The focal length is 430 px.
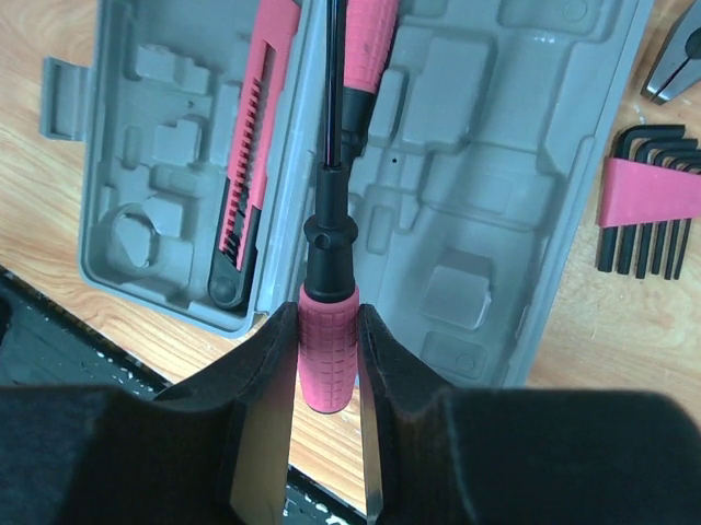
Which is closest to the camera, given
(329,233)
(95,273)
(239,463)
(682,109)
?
(239,463)

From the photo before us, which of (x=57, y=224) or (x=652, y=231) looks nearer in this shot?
(x=652, y=231)

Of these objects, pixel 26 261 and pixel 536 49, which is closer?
pixel 536 49

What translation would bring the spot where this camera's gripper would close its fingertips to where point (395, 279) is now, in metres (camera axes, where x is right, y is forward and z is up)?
(0.030, 0.058, 0.010)

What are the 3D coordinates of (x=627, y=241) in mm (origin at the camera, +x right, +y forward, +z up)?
(117, 177, 8)

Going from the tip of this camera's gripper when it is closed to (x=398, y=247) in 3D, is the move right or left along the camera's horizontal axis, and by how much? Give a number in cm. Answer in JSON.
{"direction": "right", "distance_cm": 3.1}

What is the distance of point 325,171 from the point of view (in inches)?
4.41

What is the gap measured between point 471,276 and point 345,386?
0.078m

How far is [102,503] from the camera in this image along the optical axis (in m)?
0.036

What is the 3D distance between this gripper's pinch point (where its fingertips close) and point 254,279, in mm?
77

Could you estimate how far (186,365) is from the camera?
0.873ft

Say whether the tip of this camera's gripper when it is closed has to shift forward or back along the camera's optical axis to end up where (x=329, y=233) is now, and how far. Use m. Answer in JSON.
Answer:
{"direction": "back", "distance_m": 0.030}

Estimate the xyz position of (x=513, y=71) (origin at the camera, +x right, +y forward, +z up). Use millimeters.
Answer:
(69, 177, 79)

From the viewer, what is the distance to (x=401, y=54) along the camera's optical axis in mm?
186

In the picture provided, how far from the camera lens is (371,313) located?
0.133 m

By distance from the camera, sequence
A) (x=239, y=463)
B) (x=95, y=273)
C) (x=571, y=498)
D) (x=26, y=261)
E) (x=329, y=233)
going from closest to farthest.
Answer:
(x=571, y=498), (x=239, y=463), (x=329, y=233), (x=95, y=273), (x=26, y=261)

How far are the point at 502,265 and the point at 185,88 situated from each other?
181 mm

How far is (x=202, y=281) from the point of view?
238mm

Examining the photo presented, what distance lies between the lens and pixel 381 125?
189 mm

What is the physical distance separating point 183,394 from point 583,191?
0.157 metres

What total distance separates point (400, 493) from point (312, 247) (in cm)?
7.6

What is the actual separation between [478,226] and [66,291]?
0.898 ft

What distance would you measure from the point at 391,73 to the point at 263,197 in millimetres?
84

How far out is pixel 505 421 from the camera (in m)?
0.032

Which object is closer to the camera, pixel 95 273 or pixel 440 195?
pixel 440 195

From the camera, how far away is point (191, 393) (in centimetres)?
7.3

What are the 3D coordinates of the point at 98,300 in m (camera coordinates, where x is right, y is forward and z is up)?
(-0.167, 0.283, -0.027)
